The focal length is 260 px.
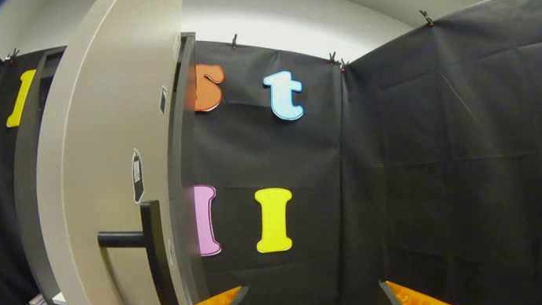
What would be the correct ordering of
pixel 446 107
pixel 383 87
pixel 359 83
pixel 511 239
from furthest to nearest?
1. pixel 359 83
2. pixel 383 87
3. pixel 446 107
4. pixel 511 239

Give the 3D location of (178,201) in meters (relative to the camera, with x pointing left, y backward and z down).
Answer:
(0.151, -0.383, 0.085)

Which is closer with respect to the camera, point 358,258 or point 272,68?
point 358,258

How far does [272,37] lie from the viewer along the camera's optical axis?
1.21 metres

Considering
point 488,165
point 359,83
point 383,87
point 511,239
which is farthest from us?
point 359,83

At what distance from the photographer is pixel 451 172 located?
569mm

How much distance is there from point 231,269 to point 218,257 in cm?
7.4

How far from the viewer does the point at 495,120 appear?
0.45m

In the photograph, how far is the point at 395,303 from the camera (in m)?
0.09

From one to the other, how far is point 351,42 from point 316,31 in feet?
0.78

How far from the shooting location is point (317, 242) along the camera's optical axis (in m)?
0.98

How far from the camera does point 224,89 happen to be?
983 millimetres

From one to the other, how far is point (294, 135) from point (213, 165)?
1.175ft

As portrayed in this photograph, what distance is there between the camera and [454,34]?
554 millimetres

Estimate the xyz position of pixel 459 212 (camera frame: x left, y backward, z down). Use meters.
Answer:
(-0.501, -0.522, 0.175)

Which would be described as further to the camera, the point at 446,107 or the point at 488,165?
the point at 446,107

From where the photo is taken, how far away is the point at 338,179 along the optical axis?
1053 mm

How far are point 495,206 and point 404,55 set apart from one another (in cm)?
65.3

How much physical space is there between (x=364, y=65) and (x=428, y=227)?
0.79m

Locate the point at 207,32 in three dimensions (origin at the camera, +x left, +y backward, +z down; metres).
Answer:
(0.350, -1.158, -0.705)

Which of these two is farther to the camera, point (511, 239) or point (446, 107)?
point (446, 107)

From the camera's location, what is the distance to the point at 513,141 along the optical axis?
15.67 inches

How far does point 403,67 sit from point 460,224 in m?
0.63
